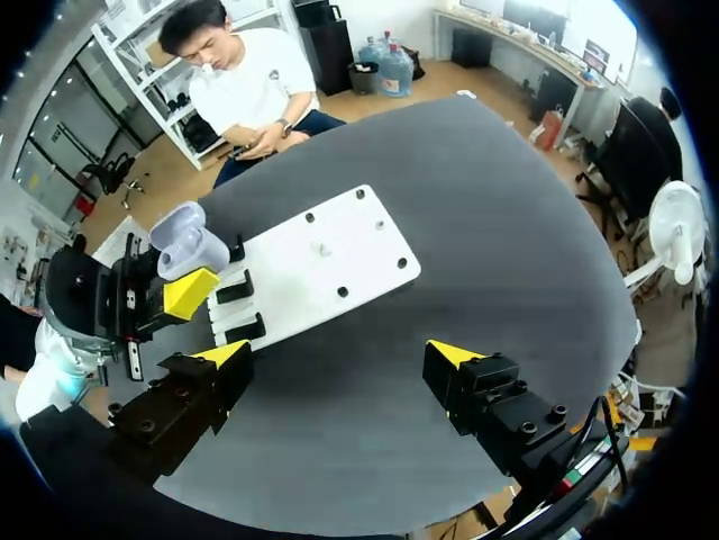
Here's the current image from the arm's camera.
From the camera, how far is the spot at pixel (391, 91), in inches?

Around 62.3 in.

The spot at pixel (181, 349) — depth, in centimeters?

Close to 30.5 cm.

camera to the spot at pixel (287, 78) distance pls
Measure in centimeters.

Estimated at 64.9 cm.

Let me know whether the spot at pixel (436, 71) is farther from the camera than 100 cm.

yes

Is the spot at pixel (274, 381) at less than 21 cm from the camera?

no

